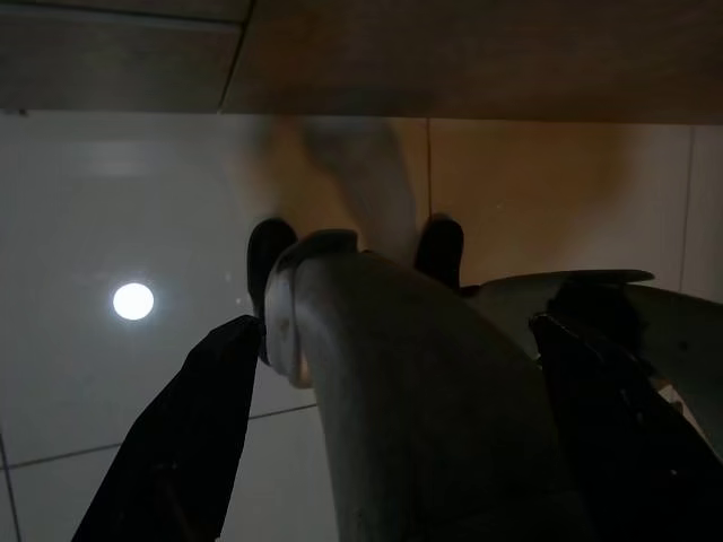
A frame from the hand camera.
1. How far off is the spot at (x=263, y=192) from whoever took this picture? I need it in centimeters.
58.1 centimeters
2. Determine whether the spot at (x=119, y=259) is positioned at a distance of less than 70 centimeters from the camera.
yes
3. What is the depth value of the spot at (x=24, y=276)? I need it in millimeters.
517 millimeters
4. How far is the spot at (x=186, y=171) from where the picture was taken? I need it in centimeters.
55.1 centimeters
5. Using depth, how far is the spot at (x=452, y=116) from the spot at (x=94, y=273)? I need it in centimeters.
49.3 centimeters
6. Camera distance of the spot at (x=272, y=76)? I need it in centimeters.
40.9 centimeters
